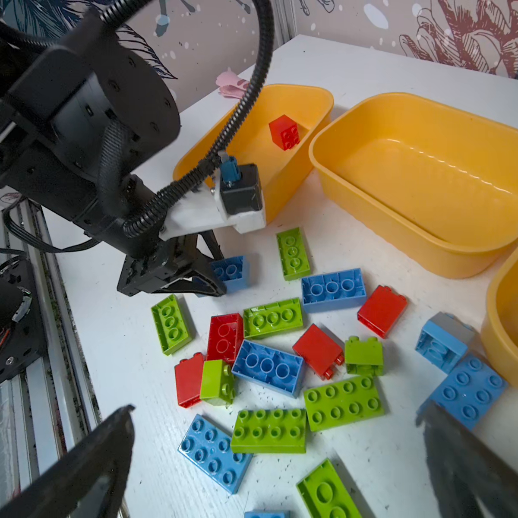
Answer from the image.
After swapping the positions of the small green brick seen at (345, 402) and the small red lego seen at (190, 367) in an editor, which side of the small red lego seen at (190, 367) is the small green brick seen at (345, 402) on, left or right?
left

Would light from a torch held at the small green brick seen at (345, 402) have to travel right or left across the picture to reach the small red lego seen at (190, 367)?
left

